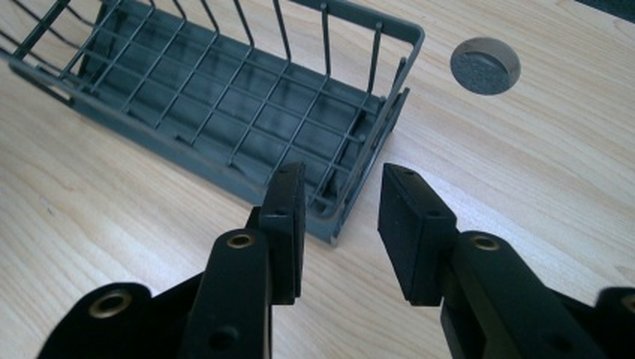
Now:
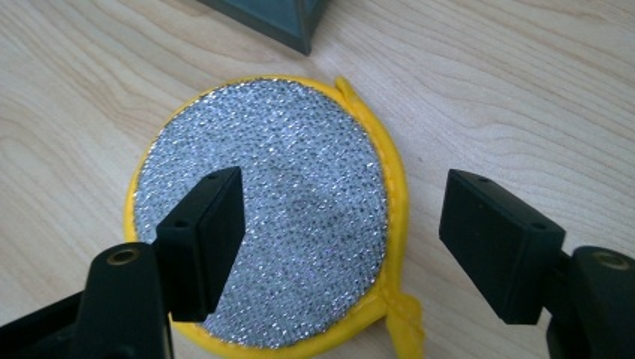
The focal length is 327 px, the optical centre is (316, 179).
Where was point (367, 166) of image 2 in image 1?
out of view
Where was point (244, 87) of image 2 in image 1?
out of view
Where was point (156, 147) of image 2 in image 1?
out of view
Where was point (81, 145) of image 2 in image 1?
out of view
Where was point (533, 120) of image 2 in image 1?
out of view
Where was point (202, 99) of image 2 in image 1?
out of view
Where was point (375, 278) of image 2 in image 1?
out of view
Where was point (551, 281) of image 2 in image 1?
on the gripper
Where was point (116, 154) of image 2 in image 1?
out of view
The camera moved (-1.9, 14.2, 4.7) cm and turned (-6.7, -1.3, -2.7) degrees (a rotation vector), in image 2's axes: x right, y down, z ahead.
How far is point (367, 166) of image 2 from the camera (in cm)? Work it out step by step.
Match in image 1: out of view, so can't triangulate
Depth by eye ~ 12.6 cm
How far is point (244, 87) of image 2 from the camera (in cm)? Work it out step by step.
Match in image 1: out of view, so can't triangulate
Depth by eye ~ 13.7 cm
